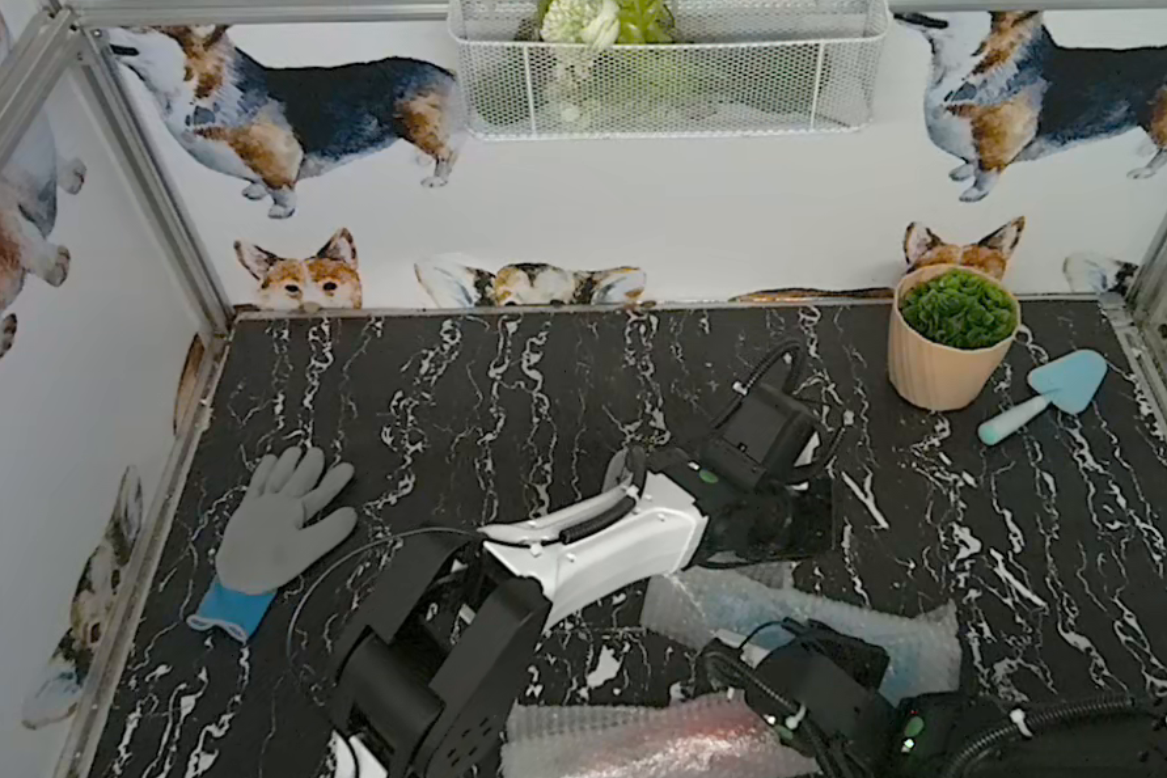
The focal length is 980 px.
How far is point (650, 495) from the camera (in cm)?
67.3
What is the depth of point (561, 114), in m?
0.91
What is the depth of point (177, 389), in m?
1.19
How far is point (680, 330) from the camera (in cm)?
122.7
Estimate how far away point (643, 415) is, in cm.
113.6
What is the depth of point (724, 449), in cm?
75.7
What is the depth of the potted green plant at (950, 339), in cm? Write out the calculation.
Edge pixels: (889, 335), (1012, 343)
Actual size ≈ 12.9 cm
Apparent size = √((1012 - 889)² + (343 - 335)²) = 123 px
Depth = focal length · actual size / apparent size = 980 · 12.9 / 123 = 102.8 cm
